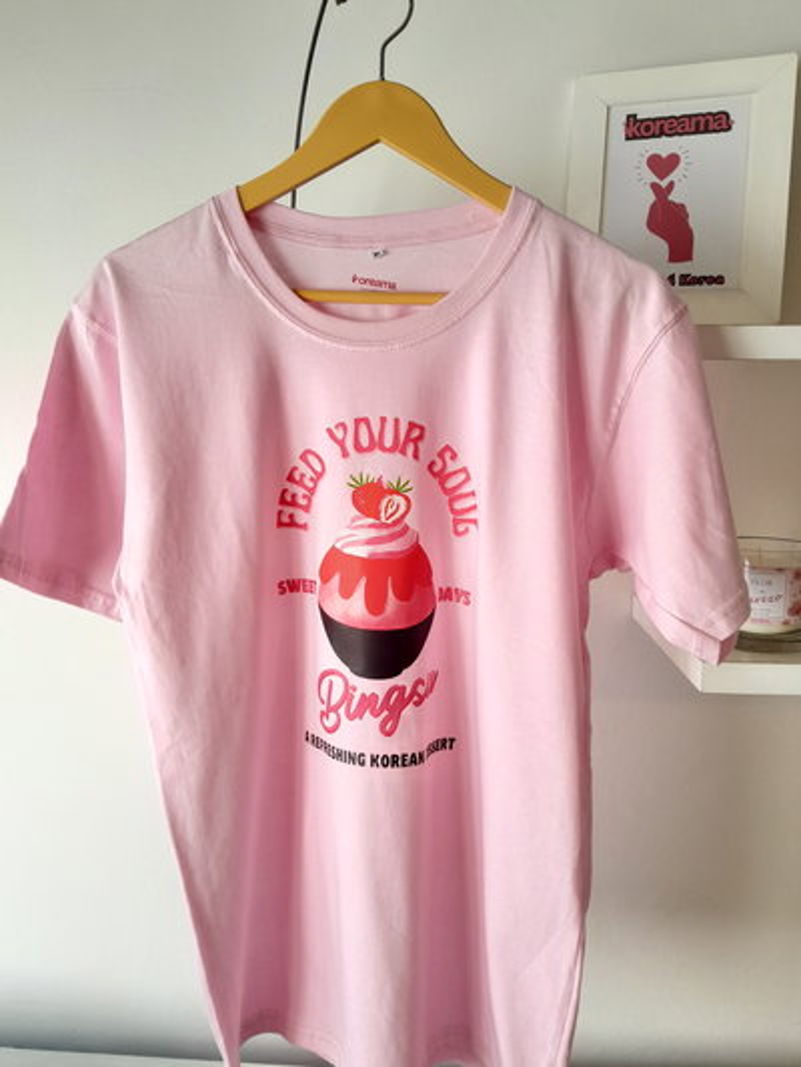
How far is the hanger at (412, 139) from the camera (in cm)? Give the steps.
Endpoints: (298, 295), (462, 149)
Actual size ≈ 16.6 cm
Apparent size = √((462 - 298)² + (295 - 149)²) = 220 px
Focal length ≈ 800 px
Distance from the camera = focal length × actual size / apparent size = 800 × 16.6 / 220 = 60.4 cm
